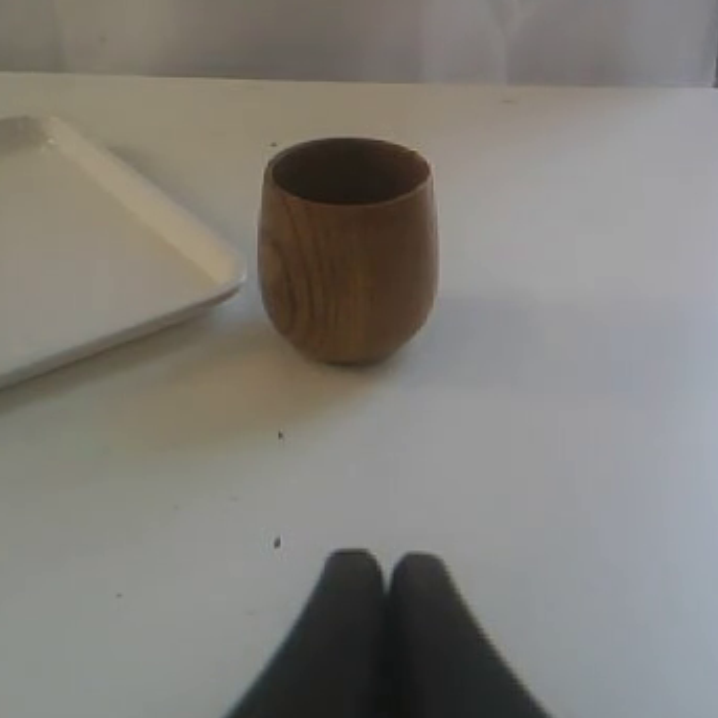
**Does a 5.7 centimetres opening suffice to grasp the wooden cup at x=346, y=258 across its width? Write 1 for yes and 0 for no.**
0

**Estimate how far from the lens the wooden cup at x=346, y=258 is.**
About 42.0 centimetres.

